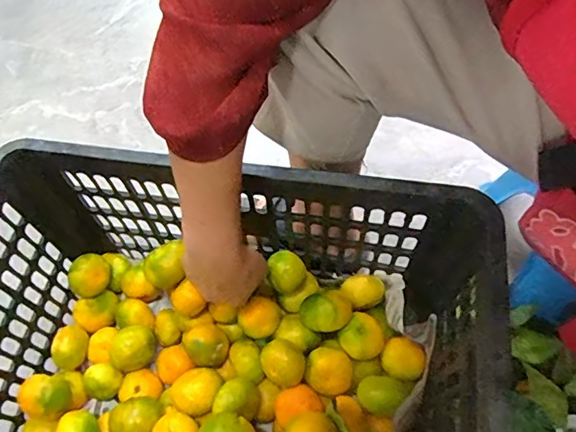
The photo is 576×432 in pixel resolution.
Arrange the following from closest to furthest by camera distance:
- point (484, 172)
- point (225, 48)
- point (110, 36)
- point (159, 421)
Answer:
point (225, 48) → point (159, 421) → point (484, 172) → point (110, 36)

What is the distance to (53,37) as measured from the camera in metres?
0.966

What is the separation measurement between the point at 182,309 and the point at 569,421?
1.462 feet

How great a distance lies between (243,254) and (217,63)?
7.67 inches

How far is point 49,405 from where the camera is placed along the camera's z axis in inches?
20.66

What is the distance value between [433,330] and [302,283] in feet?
0.503

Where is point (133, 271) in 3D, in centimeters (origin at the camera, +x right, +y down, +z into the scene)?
(-20.7, 7.4, 63.6)

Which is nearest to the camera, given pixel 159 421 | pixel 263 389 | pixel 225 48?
pixel 225 48

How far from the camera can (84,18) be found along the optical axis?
0.991m

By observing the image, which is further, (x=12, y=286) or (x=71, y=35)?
(x=71, y=35)

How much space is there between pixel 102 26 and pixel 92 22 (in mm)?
24

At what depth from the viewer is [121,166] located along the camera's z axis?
48.1 cm

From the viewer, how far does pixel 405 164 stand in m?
0.790

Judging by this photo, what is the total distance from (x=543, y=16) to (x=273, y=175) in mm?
263

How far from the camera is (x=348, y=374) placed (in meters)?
0.544

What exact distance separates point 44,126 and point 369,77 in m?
0.700

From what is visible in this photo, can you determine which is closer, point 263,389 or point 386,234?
point 386,234

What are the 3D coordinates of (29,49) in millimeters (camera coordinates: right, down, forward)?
(-524, -338, 954)

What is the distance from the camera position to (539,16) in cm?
23.6

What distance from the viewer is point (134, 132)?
2.757ft

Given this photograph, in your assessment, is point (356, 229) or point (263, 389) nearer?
point (356, 229)

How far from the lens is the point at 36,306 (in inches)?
21.95

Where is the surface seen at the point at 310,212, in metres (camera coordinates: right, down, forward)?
(0.023, -0.004, 0.502)
